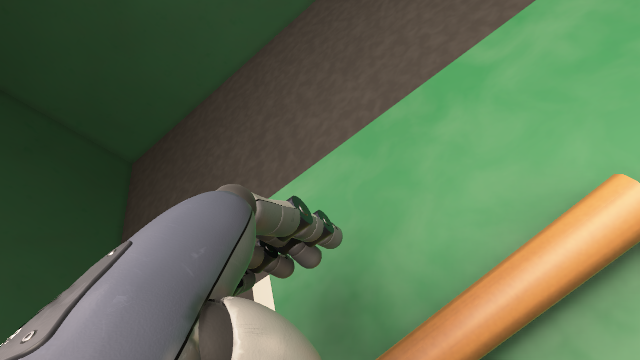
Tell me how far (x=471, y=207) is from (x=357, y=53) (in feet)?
5.17

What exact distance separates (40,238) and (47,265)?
138mm

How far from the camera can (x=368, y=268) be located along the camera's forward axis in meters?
0.27

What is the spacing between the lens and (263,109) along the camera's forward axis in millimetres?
1966

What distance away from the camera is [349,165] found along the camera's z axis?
32.3 cm

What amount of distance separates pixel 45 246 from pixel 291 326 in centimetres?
214.1

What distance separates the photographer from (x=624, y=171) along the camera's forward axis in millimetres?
202

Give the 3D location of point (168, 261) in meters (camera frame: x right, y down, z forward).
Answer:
(-0.036, 0.019, 0.096)

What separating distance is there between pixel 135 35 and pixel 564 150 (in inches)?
90.71

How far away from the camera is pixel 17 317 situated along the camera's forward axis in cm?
157.0

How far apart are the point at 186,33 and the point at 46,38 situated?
67.3 cm

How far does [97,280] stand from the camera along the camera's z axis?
3.60 inches

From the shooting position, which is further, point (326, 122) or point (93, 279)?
point (326, 122)

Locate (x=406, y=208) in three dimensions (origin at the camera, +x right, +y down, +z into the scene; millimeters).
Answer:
(58, 19, 270)

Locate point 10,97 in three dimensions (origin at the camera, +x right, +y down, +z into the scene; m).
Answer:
(-1.657, -0.442, 2.165)

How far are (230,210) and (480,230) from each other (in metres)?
0.16

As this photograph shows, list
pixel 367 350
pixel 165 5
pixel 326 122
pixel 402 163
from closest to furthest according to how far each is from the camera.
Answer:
1. pixel 367 350
2. pixel 402 163
3. pixel 326 122
4. pixel 165 5

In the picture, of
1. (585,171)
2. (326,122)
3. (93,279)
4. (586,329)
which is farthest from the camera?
(326,122)

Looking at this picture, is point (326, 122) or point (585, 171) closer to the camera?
point (585, 171)

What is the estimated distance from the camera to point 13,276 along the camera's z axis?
5.400 ft

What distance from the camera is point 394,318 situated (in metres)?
0.24

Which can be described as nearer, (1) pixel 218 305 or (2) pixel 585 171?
(1) pixel 218 305

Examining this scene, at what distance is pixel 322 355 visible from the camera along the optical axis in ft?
0.83
